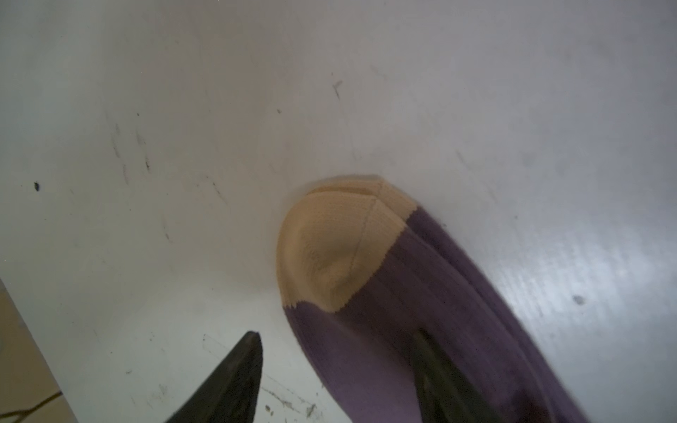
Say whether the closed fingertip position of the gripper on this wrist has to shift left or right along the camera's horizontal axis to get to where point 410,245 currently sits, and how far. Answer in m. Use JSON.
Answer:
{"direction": "right", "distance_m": 0.028}

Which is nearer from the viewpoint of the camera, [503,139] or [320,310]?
[503,139]

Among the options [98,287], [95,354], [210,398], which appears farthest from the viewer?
[95,354]

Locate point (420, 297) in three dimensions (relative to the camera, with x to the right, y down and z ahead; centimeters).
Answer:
(3.2, 3.1, 9.2)

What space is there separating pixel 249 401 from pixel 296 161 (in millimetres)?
88

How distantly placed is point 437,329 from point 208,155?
134mm

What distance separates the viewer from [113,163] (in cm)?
15.8

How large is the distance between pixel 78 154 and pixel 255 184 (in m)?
0.158

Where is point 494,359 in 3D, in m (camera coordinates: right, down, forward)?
(0.058, 0.051, 0.087)

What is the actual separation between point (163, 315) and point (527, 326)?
0.219m

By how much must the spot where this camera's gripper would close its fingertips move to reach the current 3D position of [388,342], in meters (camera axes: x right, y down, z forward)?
(0.022, 0.002, 0.007)

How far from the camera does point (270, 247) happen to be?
124 millimetres

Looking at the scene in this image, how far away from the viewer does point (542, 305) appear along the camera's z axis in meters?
0.085

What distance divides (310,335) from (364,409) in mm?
44

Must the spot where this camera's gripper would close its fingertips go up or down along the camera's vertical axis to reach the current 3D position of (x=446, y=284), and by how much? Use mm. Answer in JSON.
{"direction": "up", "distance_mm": 25}

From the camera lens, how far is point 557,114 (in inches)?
2.85

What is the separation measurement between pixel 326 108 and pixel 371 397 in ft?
0.417

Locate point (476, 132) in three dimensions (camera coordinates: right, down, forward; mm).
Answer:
(48, -25, 81)

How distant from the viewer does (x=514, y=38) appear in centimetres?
7.3

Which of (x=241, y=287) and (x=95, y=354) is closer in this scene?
(x=241, y=287)

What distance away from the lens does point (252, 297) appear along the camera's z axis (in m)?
0.136

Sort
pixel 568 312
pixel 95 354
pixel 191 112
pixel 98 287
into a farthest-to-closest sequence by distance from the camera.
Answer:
pixel 95 354, pixel 98 287, pixel 191 112, pixel 568 312

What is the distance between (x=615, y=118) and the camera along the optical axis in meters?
0.068

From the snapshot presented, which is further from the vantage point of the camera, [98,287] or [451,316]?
[98,287]

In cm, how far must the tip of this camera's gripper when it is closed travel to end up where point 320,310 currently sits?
1.9

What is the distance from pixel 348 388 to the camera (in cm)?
11.6

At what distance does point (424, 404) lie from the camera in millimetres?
83
